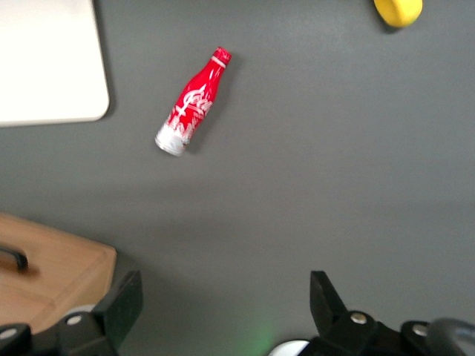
<question>Not the length, the width: how wide is the bottle? No need to be exact.</question>
<answer>About 5 cm</answer>
<question>Guess how far the bottle is from the lens. No need to be exact.</question>
<answer>About 45 cm</answer>
<question>How long do you think the bottle is? No need to be exact.</question>
<answer>About 19 cm</answer>
